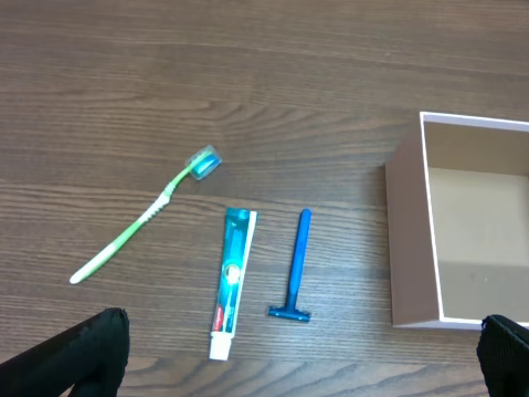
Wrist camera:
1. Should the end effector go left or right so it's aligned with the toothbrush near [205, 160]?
left
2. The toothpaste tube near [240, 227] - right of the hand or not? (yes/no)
No.
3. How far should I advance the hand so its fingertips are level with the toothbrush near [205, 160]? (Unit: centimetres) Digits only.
29.6
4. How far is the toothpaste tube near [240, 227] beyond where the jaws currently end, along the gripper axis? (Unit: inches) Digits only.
9.7
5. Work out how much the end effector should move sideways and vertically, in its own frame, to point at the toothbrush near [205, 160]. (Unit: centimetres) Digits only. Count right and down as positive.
-10.8, 6.1
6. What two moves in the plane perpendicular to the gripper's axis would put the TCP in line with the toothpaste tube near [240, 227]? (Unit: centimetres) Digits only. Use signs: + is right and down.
-6.7, 11.4
